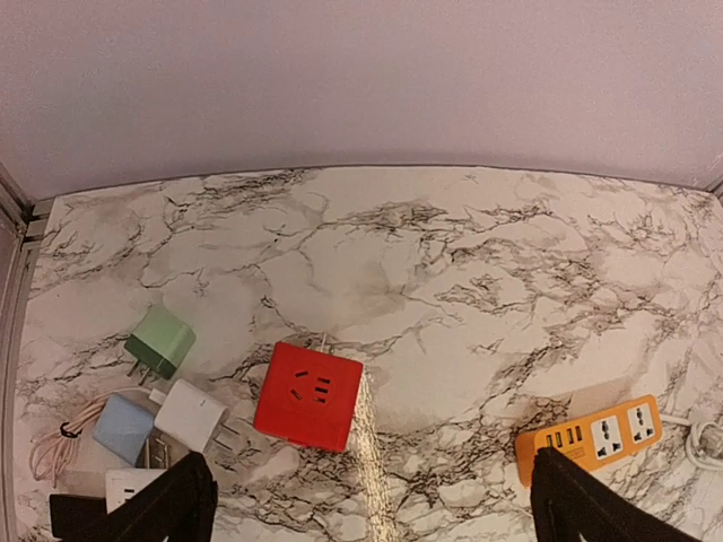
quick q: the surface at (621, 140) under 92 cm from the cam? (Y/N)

Y

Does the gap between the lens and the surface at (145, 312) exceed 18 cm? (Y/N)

Y

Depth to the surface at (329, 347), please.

30.5 cm

